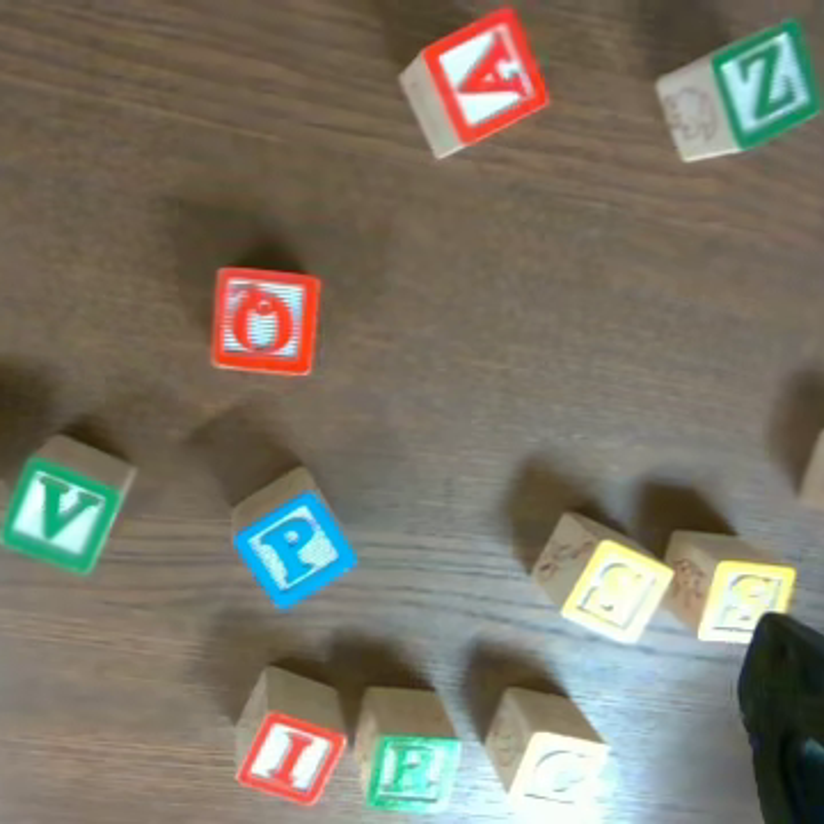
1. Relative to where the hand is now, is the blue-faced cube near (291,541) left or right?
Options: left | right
left
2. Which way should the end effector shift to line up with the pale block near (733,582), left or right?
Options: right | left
right
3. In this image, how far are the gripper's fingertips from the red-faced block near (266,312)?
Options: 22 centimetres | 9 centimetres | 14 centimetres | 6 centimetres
14 centimetres
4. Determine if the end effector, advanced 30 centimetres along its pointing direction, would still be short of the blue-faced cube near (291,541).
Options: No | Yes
No
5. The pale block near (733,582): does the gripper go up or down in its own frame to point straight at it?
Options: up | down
down
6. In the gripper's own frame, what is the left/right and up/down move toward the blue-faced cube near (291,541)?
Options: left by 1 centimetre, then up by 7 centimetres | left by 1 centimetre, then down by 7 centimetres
left by 1 centimetre, then down by 7 centimetres
